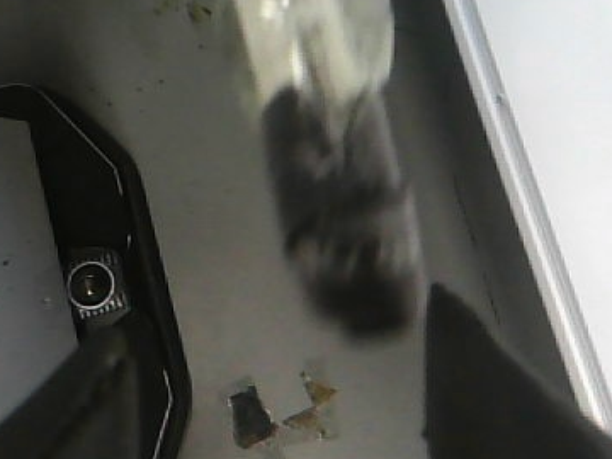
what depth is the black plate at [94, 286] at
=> 31.6 inches
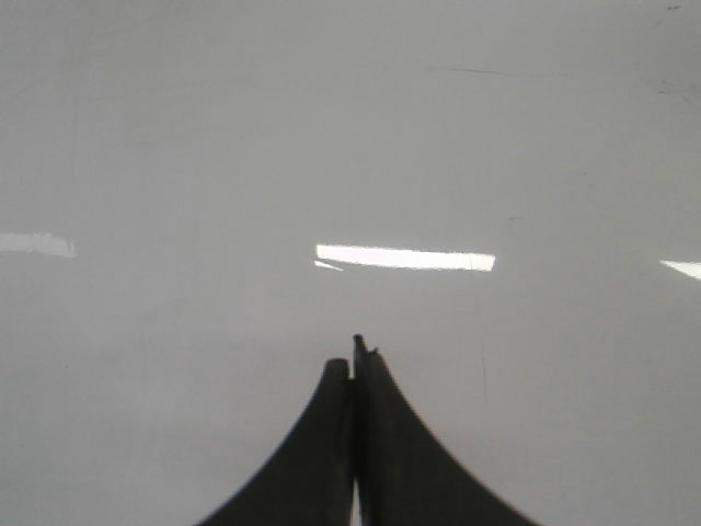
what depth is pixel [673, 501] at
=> 12.5 inches
